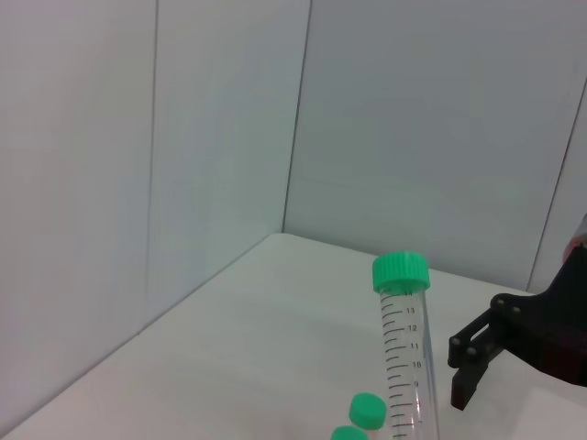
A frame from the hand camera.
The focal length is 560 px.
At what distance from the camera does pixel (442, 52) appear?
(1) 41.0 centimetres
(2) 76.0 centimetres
2
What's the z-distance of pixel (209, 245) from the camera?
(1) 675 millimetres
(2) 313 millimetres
1
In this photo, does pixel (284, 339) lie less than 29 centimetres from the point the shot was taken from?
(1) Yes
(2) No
2
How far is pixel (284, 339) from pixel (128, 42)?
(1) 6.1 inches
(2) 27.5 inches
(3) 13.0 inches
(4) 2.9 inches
3
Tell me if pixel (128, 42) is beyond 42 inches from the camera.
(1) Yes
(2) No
2
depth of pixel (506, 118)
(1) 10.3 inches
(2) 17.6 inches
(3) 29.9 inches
3
